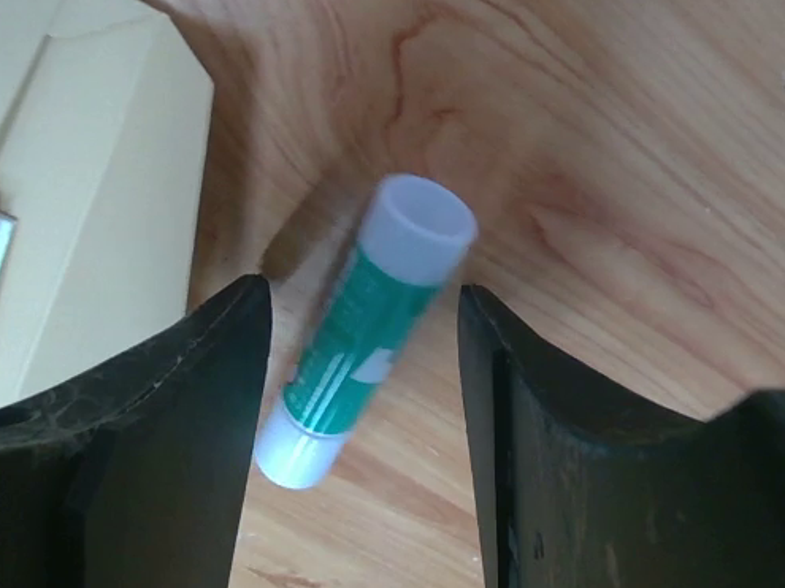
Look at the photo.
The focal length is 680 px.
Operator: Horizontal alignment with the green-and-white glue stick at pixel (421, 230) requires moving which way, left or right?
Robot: Looks like right.
